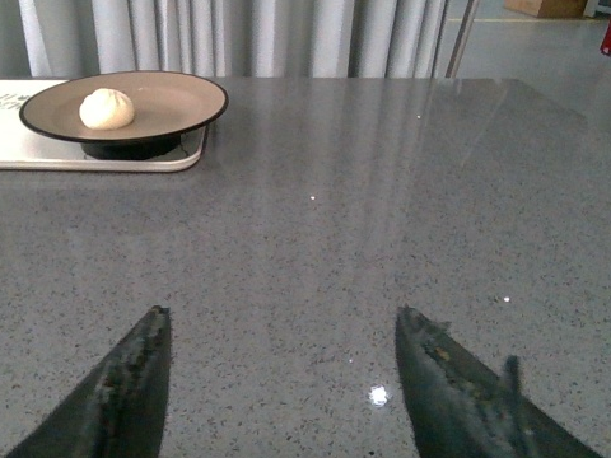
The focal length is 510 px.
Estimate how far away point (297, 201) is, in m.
0.47
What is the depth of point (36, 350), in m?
0.31
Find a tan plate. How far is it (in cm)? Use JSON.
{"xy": [173, 102], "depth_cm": 61.8}
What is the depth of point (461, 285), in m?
0.36
